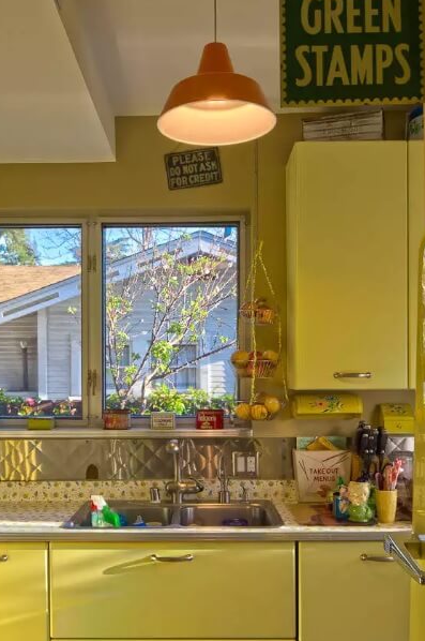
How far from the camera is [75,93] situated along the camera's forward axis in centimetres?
221

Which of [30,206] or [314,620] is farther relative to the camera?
[30,206]

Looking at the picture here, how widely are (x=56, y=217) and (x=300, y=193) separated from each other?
3.87 feet

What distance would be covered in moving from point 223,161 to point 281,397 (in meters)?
1.10

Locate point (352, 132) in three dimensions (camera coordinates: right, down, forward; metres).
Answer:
(0.59, -0.79, 2.86)

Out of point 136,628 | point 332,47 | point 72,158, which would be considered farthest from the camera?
point 72,158

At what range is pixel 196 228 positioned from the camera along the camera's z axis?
315 cm

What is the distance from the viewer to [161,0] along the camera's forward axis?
2185 mm

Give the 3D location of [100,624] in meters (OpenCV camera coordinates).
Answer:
(-0.41, 1.11, 2.32)

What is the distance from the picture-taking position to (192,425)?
9.93 ft

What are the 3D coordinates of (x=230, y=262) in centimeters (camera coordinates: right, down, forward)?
(9, -27, 313)

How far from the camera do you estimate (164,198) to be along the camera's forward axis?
3044 mm

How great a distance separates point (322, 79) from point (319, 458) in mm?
1821

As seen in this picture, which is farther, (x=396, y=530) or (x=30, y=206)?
(x=30, y=206)

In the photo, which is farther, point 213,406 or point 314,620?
point 213,406

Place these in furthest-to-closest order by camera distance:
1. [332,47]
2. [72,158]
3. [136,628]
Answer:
[72,158] → [136,628] → [332,47]

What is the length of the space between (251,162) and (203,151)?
22 cm

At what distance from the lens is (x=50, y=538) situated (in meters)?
2.35

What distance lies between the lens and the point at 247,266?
10.1ft

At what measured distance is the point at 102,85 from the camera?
2609mm

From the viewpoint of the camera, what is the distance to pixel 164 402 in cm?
308

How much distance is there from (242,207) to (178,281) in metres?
0.45

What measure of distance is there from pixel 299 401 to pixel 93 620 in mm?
1214
